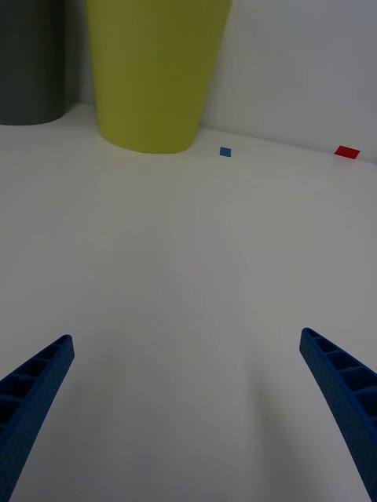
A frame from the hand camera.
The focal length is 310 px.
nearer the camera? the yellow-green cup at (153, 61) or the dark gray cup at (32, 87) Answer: The yellow-green cup.
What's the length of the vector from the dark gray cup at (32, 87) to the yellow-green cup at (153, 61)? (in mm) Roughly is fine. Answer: 189mm.
